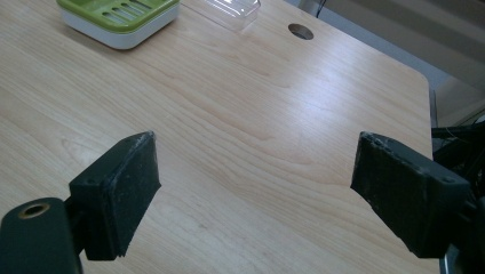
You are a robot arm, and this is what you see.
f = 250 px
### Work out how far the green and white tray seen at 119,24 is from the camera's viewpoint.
about 26.9 centimeters

